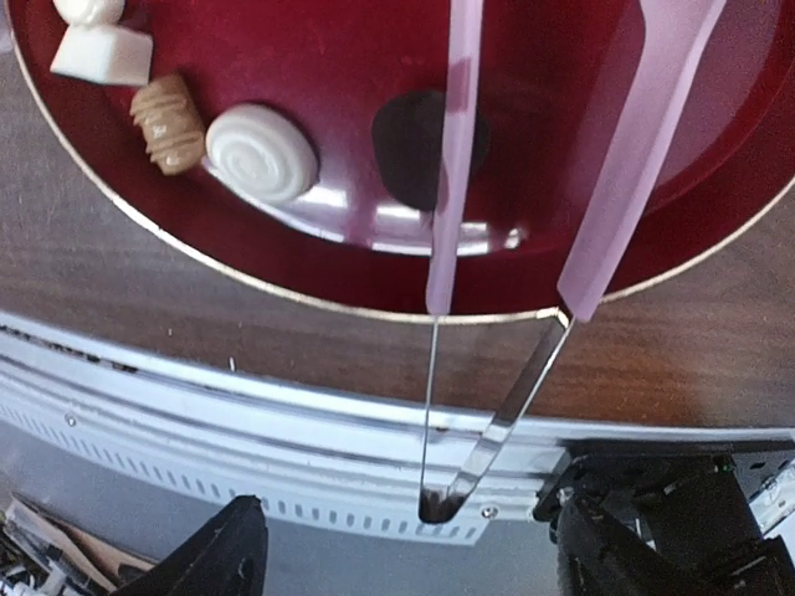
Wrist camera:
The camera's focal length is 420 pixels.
<question>How much should the end effector move right or left, up or down, and forward or back to get to the red tray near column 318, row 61 (centimeters)? No need to be exact.</question>
<answer>3 cm left, 11 cm up and 7 cm forward</answer>
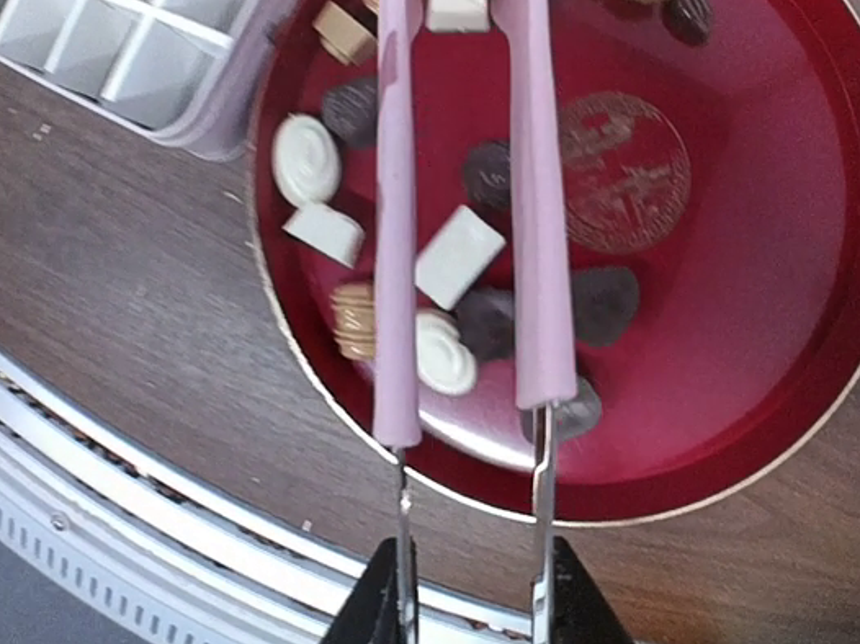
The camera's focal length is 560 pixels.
<question>How much should the end effector move right or left, up or down, and forward or back to get to the red plate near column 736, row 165 (centimeters)? No need to be exact.</question>
<answer>12 cm right, 3 cm up and 17 cm forward</answer>
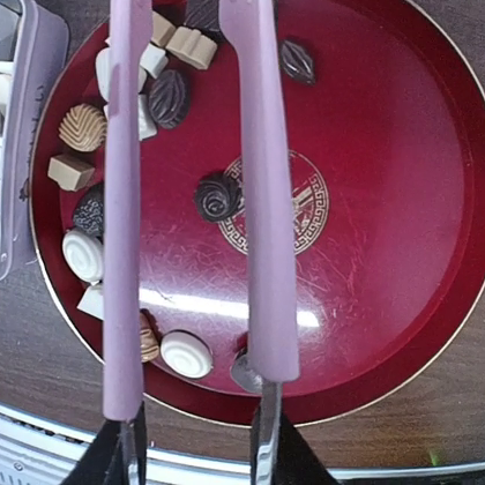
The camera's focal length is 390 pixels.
<question>How much should the end effector move right or left, up or down, and forward or back to get to the red tray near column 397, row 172 (centimeters)? No need to be exact.</question>
<answer>13 cm right, 2 cm up and 15 cm forward</answer>
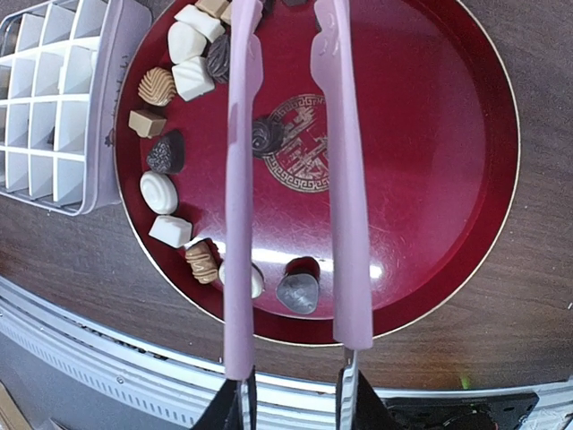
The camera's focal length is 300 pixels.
<question>How much should the end effector move right or left, up or down, and forward or back to get to the red tray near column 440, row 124 (centimeters)? No need to be exact.</question>
<answer>11 cm right, 7 cm up and 14 cm forward</answer>
